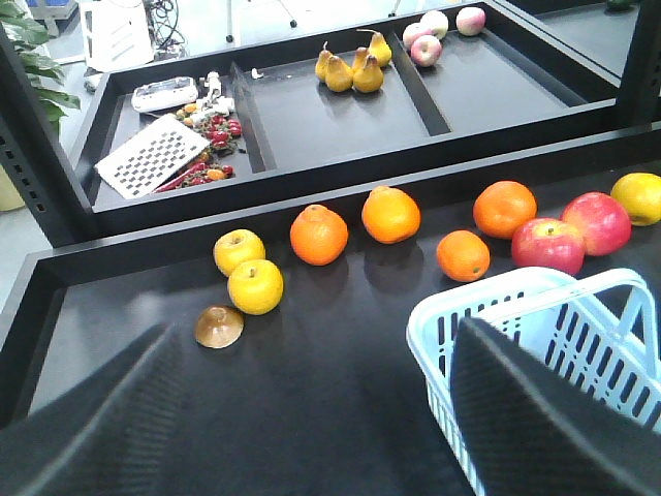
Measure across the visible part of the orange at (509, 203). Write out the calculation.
Actual span ≈ 9.1 cm
Endpoints: (480, 230), (526, 188)
Apparent span = √((526 - 480)² + (230 - 188)²) = 62 px
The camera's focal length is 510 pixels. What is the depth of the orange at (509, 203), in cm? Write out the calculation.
Depth = focal length × actual span / apparent span = 510 × 9.1 / 62 = 74.9 cm
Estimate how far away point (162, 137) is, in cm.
114.1
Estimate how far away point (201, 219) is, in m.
0.852
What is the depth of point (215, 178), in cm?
101.7
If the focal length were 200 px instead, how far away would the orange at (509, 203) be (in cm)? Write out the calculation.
Depth = focal length × actual span / apparent span = 200 × 9.1 / 62 = 29.4 cm
